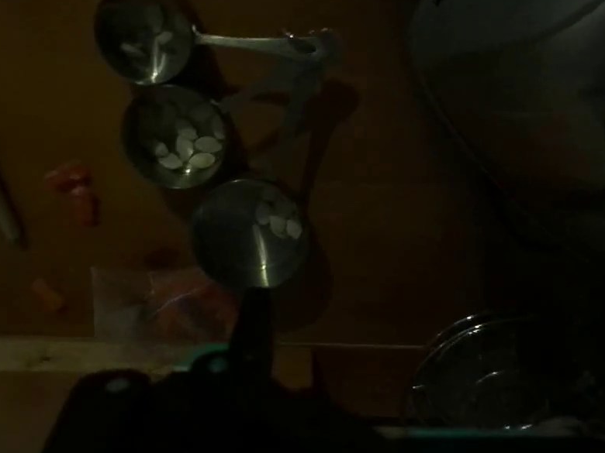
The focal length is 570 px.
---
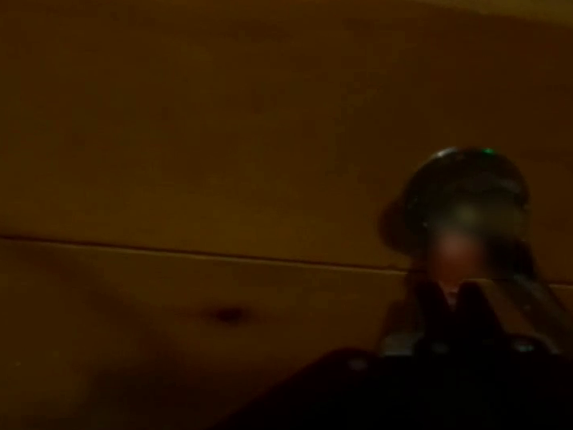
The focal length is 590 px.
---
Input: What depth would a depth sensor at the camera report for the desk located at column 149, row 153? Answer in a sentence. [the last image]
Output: The desk located at column 149, row 153 sits 16.9 cm from the camera.
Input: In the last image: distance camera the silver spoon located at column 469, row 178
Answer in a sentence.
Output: The camera sees the silver spoon located at column 469, row 178 at a depth of 16.6 cm.
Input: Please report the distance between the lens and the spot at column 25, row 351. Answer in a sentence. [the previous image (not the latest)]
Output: The camera depth at the spot at column 25, row 351 is 47.7 cm.
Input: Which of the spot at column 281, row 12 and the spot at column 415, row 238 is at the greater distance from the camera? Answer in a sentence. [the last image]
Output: Of the spot at column 281, row 12 and the spot at column 415, row 238, the more distant from the viewpoint is the spot at column 415, row 238.
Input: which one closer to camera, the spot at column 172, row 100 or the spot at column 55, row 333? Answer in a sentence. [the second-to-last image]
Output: Weighing the spot at column 172, row 100 against the spot at column 55, row 333 for camera distance, the nearer is the spot at column 172, row 100.
